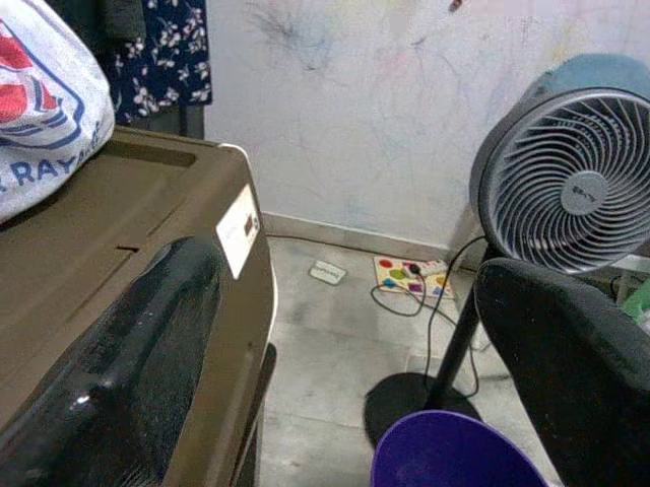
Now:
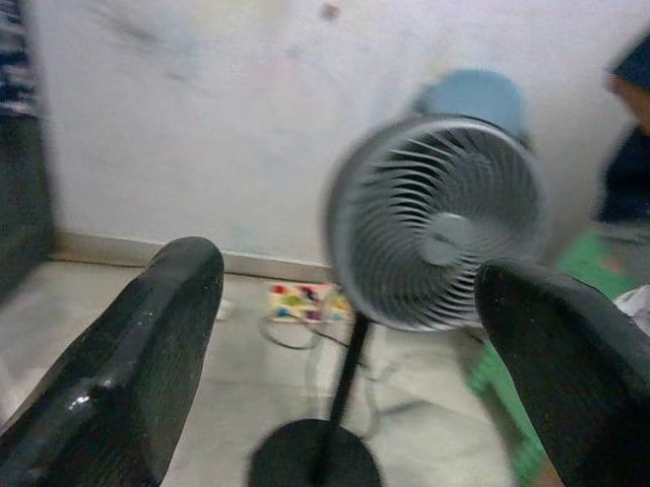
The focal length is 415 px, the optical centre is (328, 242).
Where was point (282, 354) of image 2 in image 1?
[390, 318]
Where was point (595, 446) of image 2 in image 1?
on the gripper
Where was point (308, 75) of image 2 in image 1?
[429, 64]
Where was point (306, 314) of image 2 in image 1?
[410, 286]
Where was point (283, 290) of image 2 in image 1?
[390, 264]
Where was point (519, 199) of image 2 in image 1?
out of view
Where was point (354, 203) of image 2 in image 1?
[506, 158]
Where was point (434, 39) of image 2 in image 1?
[558, 25]
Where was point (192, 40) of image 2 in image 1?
[329, 34]
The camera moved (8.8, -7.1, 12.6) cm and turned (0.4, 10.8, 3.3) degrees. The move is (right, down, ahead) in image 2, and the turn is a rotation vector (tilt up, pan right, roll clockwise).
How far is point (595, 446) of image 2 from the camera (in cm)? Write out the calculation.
In image 1: it moves with the camera, so can't triangulate
Estimated depth ≈ 6.4 cm
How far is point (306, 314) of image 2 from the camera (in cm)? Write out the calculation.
In image 1: (410, 286)
Lens distortion: small
Corrected for the turn = (410, 286) rotated by (-0.4, -10.8, -3.3) degrees = (333, 286)
Shift in y = 286 - 314 = -28 px
Pixels from centre = 286 - 242 = 44 px
Depth = (focal length * move down - pixels from centre * move ahead) / shift = (415 * (-7.1) - 44 * 12.6) / (-28) = (-2946.5 - 554.4) / (-28) = -3500.9 / (-28) = 125.0 cm
